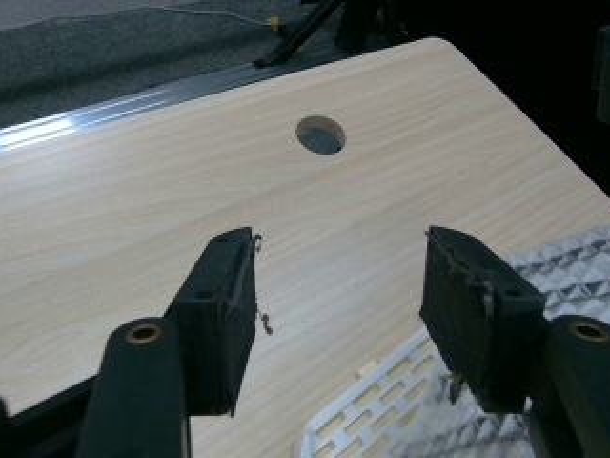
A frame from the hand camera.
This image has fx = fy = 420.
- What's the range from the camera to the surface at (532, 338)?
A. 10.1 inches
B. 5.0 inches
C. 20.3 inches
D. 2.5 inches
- D
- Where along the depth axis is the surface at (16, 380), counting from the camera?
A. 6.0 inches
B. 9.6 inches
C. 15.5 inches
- B
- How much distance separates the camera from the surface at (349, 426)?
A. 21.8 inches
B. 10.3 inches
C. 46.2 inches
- B
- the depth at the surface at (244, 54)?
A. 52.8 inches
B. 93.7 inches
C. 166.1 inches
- A
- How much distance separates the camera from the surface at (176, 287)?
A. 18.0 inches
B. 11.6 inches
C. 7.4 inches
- B
